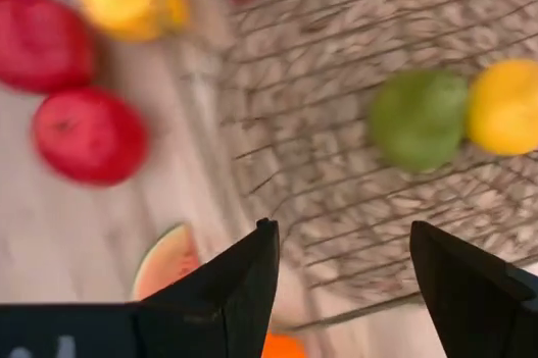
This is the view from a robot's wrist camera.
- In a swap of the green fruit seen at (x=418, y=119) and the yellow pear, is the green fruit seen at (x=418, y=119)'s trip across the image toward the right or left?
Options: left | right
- right
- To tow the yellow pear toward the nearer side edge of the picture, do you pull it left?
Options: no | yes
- no
